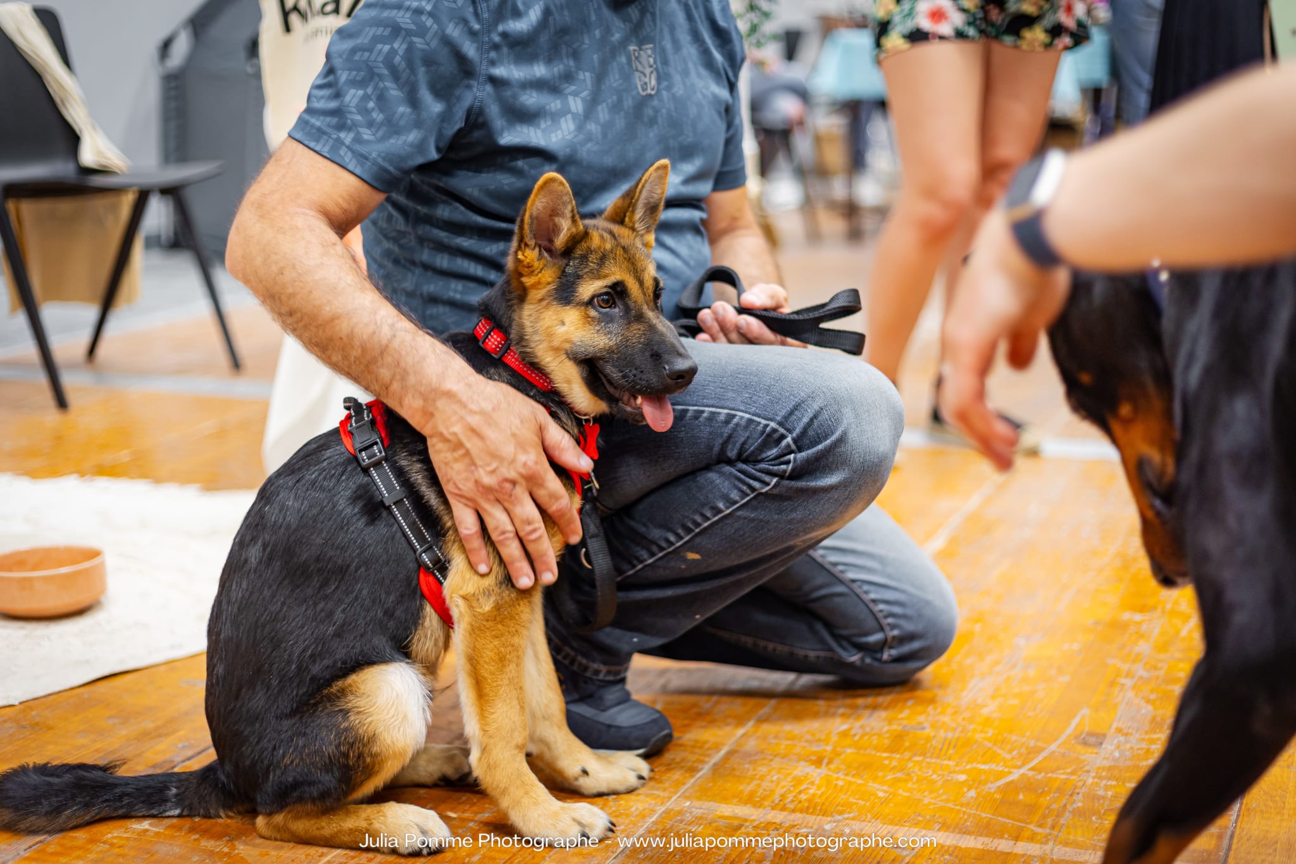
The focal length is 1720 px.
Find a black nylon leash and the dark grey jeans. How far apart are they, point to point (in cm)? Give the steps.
Black nylon leash: at (779, 320), depth ≈ 165.2 cm
Dark grey jeans: at (764, 528), depth ≈ 159.8 cm
Gap across the image ≈ 19.8 cm
Depth gap = 165.2 − 159.8 = 5.4 cm
Distance = √(gap across the image² + depth gap²) = √(19.8² + 5.4²) = 20.5 cm
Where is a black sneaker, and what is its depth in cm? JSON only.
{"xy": [610, 715], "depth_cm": 167.7}
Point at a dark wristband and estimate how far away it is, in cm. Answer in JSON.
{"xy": [1034, 206], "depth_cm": 104.5}
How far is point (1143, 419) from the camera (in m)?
1.130
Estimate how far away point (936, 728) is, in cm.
169.7
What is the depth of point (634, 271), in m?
1.560
